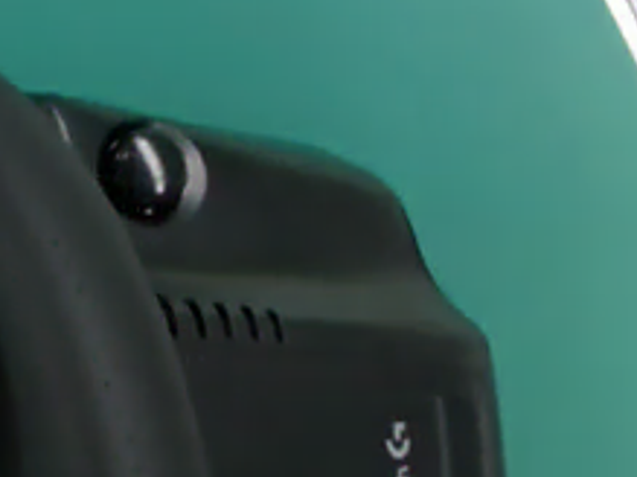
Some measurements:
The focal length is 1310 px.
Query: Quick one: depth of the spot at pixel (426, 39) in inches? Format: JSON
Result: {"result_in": 20.8}
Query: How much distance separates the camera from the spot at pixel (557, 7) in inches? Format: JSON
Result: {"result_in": 21.1}
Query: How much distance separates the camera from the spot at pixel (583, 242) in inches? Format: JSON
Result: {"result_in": 20.8}
